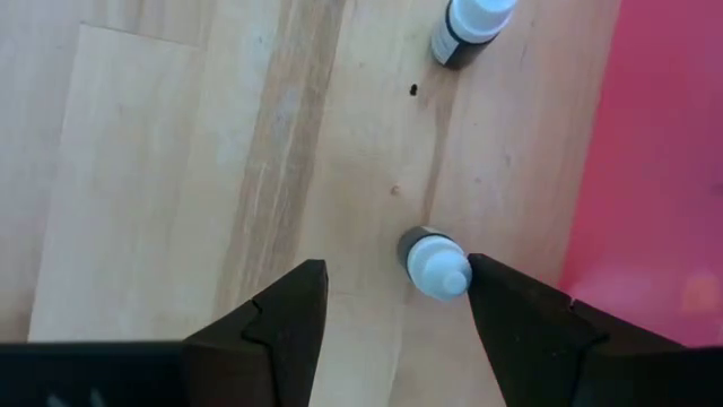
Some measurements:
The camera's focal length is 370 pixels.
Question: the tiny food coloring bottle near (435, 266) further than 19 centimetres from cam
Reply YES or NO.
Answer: NO.

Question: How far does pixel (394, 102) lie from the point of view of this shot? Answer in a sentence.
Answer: It's about 13.5 centimetres away.

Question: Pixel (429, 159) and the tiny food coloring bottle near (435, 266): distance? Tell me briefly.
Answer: Roughly 4.7 centimetres.

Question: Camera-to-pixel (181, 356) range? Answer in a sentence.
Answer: Pixel (181, 356) sits about 3.5 centimetres away.

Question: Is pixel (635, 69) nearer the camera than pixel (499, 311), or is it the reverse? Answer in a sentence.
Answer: Pixel (499, 311) is closest.

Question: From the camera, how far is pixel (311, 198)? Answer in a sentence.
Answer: I'd estimate 13.6 centimetres.

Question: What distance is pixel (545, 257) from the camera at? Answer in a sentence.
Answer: The depth is 13.9 centimetres.

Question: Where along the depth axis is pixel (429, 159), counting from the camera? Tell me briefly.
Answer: Depth: 13.6 centimetres.

